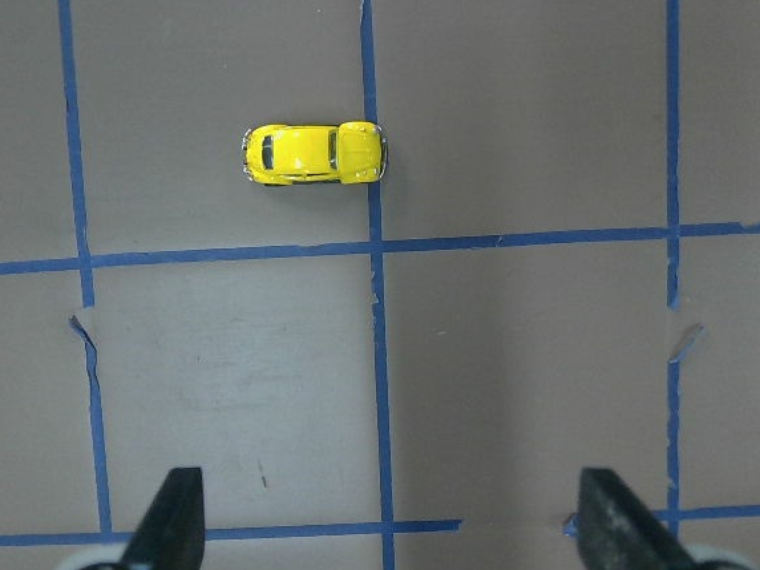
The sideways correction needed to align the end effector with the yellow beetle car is 0.7 cm to the left.
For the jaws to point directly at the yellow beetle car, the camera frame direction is up.
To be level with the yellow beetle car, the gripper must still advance 32.4 cm.
